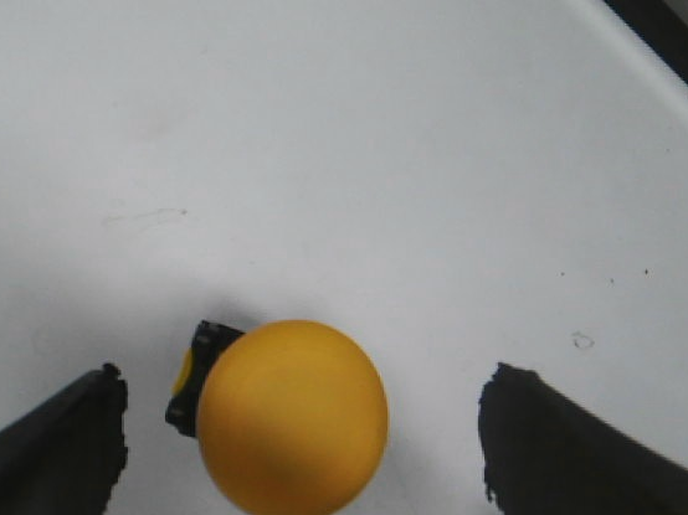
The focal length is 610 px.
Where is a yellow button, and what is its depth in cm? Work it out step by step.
Pixel: (291, 418)
Edges: (248, 333), (336, 509)
Span in the image = sqrt((336 - 248)^2 + (509 - 333)^2) = 197 px
Actual span: about 3.8 cm
Depth = focal length * actual span / span in the image = 610 * 3.8 / 197 = 11.8 cm
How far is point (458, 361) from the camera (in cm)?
21.3
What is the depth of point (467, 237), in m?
0.218
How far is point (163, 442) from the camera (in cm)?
18.3
